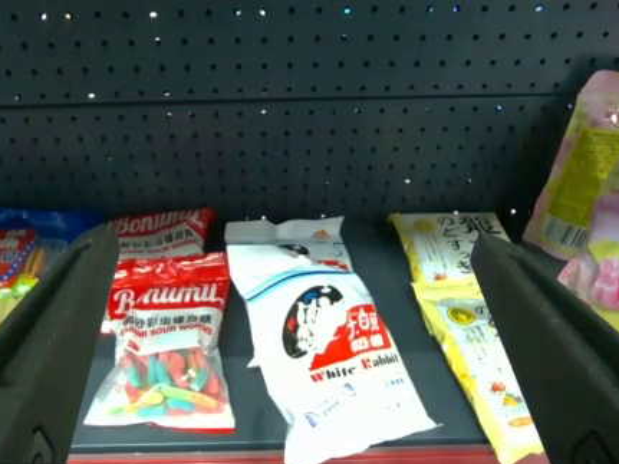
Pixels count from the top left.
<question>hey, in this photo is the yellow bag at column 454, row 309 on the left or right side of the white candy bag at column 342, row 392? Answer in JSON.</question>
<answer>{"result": "right"}</answer>
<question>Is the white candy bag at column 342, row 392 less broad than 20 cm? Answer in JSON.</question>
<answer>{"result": true}</answer>
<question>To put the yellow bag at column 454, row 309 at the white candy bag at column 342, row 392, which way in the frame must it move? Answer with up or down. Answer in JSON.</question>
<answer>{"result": "down"}</answer>
